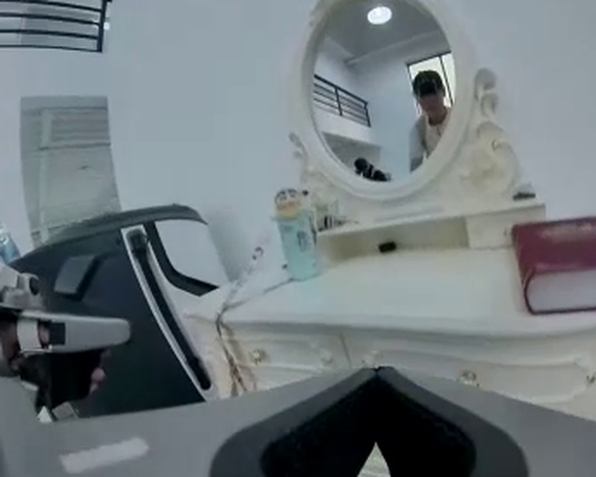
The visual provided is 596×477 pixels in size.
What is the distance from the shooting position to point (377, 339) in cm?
34.8

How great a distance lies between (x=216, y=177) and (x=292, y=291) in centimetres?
71.3

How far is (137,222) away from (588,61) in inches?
50.83

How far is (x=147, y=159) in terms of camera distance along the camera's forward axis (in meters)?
1.480

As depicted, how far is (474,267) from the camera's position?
1.260 feet

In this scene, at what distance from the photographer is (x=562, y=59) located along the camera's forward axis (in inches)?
12.93

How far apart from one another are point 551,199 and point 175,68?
1.602 m

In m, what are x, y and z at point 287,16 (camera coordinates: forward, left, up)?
(0.763, 0.083, 0.743)

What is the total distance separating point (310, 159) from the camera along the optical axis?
82.1 centimetres

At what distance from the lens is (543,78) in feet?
1.214

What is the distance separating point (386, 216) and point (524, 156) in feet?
1.275

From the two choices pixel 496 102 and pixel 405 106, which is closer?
pixel 496 102

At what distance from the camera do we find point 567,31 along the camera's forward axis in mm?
300

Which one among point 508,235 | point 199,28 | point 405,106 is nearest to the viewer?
point 508,235

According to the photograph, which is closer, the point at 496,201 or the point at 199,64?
the point at 496,201

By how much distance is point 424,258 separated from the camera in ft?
1.721

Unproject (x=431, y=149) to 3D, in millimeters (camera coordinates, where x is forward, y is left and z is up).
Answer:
(598, -332, 238)

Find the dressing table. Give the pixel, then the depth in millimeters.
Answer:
[465, 303], 284 millimeters
